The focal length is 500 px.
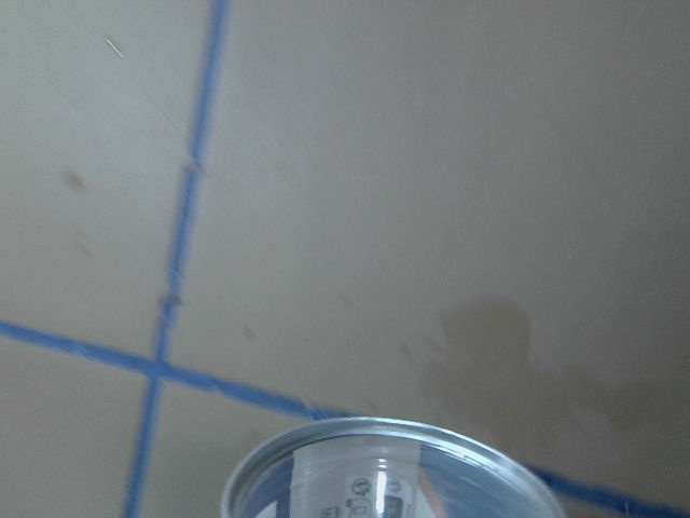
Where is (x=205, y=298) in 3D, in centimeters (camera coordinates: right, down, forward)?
(-8.8, 2.3, 31.4)

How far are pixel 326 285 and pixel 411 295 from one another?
1.98 inches

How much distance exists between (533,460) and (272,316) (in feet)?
0.533

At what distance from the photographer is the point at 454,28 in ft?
0.937

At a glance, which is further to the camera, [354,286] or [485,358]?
[354,286]

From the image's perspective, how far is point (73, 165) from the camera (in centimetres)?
34.9

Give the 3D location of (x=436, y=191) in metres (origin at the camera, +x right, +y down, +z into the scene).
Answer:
(0.051, -0.039, 0.282)

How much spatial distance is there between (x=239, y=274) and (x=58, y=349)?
143mm

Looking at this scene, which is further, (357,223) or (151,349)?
(151,349)

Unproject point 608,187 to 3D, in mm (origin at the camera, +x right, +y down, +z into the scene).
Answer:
(136, -39, 259)

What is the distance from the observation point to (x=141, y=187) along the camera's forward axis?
33.3 centimetres

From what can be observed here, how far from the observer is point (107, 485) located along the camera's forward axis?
32.1cm

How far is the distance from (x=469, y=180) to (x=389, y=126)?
0.185ft

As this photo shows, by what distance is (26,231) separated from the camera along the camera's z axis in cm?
35.5

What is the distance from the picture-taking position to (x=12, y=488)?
340mm

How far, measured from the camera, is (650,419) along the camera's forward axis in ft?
0.803

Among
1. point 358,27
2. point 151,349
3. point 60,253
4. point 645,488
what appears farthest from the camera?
point 60,253

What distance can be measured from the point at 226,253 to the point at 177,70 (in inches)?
5.05

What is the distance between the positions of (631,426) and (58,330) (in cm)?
35.1

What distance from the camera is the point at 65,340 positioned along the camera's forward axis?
0.339m

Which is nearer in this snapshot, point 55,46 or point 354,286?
point 354,286

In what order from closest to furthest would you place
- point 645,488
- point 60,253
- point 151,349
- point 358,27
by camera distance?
point 645,488, point 358,27, point 151,349, point 60,253

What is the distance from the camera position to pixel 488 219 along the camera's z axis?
0.896 ft
